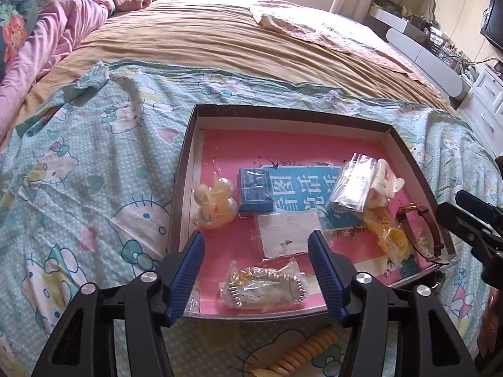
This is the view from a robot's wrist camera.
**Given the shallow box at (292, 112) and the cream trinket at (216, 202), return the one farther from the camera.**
The shallow box

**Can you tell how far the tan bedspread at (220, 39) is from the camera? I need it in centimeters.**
49.1 centimeters

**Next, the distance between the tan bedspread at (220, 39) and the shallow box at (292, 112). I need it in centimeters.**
39.6 centimeters

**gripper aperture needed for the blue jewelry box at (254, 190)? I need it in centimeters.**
2.8 centimeters

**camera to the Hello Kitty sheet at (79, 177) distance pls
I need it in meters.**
0.204 meters

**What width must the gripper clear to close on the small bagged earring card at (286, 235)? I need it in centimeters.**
3.9 centimeters

